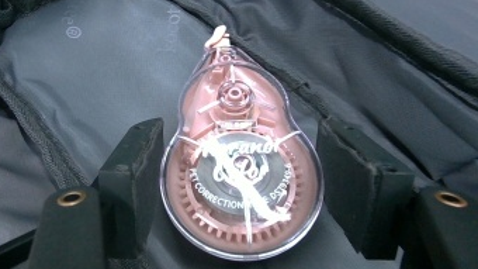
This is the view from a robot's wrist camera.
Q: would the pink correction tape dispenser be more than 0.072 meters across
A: No
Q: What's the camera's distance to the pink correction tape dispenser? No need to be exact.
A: 0.08 meters
